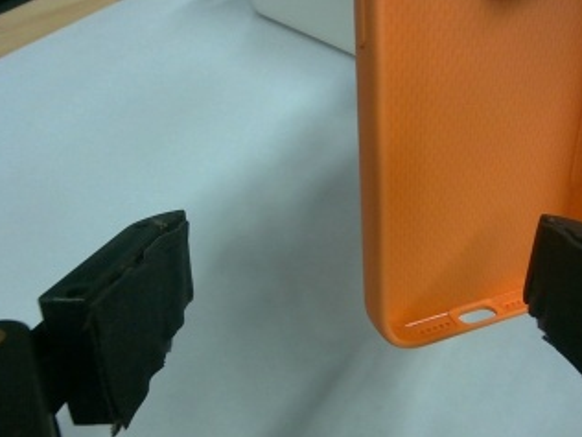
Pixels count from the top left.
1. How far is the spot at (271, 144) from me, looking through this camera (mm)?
270 mm
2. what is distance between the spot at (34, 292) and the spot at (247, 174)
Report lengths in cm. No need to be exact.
13 cm
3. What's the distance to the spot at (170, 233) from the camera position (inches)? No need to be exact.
3 in
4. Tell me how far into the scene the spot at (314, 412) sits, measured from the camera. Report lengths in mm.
180 mm
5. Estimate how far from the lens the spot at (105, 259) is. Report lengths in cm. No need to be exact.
7 cm
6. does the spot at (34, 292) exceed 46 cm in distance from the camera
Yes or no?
no
